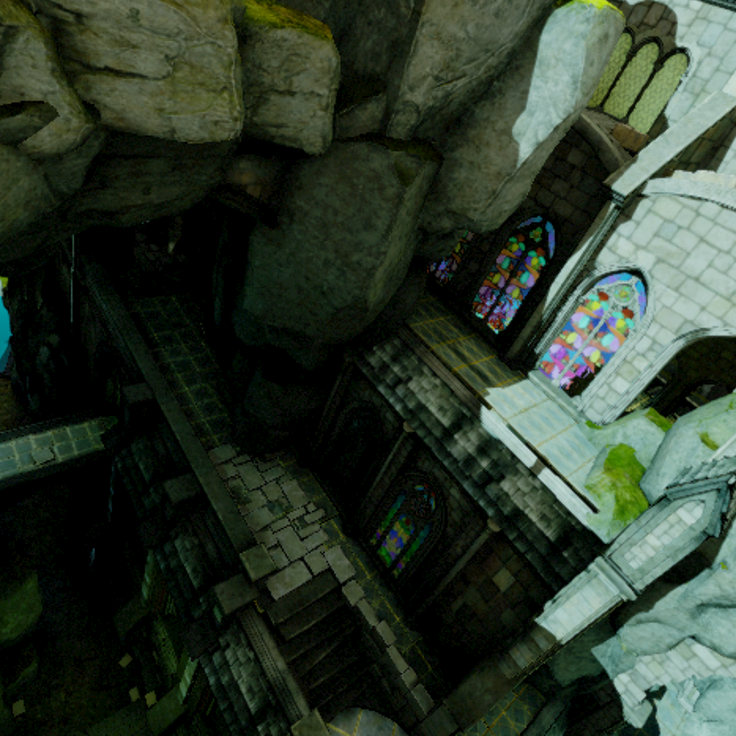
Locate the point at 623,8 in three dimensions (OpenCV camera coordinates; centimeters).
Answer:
(809, -1145, 1512)

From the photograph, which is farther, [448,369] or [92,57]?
[448,369]

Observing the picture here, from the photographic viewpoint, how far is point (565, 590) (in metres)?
12.5

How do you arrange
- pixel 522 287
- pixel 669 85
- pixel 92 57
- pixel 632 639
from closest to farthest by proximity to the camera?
pixel 92 57 → pixel 632 639 → pixel 669 85 → pixel 522 287

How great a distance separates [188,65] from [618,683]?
66.9ft

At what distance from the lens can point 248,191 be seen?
1140 centimetres

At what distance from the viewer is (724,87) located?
13.3 meters

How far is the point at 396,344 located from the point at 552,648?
9.09m

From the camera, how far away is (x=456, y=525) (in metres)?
15.4

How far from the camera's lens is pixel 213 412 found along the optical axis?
2093cm

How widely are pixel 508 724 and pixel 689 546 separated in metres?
10.9

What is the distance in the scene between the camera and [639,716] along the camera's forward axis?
1677cm

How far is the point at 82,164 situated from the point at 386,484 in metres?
12.7

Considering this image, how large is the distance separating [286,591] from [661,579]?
1070 cm

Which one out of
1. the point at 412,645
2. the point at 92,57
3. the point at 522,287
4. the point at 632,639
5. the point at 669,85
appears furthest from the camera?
the point at 522,287

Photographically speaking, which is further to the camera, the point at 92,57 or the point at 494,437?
the point at 494,437

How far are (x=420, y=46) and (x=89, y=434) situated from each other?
966 inches

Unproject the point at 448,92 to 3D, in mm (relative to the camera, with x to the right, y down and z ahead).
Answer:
(1751, -6075, 10531)

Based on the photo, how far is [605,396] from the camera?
15.2m

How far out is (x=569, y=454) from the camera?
14524mm

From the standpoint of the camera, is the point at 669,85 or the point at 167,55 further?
the point at 669,85

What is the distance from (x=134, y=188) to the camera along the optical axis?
9463 millimetres

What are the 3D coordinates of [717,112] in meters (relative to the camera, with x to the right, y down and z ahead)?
(9.33, -6.87, 13.07)
